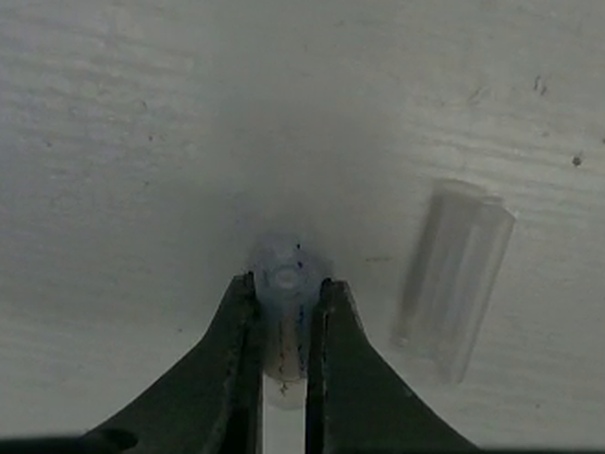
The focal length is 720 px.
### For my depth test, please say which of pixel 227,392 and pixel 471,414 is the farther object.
Pixel 471,414, I'd say.

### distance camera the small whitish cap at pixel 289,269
Roughly 15.2 cm from the viewpoint.

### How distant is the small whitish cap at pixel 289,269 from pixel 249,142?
I'd say 2.9 cm.

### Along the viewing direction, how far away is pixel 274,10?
It's 12.8 cm away.

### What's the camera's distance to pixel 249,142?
Estimated at 14.0 cm.

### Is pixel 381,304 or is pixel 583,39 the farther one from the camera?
The more distant is pixel 381,304.

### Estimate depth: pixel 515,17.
Its depth is about 12.7 cm.

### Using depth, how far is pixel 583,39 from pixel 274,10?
Straight line: 5.8 cm.

